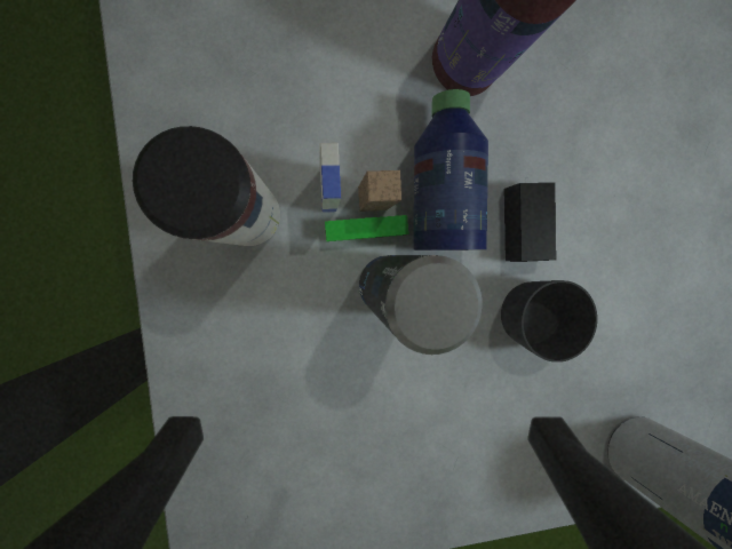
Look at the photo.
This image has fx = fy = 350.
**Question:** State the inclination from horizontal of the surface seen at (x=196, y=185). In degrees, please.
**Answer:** 0

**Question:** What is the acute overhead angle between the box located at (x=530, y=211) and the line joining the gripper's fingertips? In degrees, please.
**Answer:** 87

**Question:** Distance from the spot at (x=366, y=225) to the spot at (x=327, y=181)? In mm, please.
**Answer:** 71

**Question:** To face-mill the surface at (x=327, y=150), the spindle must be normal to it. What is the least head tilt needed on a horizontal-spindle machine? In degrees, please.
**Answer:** 89

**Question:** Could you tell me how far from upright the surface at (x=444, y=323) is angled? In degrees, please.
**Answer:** 90

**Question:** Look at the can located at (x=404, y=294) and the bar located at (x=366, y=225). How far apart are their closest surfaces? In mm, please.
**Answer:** 16

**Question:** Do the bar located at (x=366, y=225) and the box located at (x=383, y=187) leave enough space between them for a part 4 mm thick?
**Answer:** Yes.

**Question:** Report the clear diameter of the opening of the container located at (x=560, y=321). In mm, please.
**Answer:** 66

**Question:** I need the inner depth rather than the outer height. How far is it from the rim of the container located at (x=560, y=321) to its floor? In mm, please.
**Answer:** 38

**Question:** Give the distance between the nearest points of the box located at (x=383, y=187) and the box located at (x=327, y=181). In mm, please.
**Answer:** 20

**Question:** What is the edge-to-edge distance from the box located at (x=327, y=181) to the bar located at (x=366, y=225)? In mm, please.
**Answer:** 9

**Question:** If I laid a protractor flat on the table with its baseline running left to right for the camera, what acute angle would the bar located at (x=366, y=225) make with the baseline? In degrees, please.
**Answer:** 5

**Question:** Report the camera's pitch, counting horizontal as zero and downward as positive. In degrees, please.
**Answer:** 82

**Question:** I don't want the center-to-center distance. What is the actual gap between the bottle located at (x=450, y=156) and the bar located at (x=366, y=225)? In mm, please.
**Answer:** 4

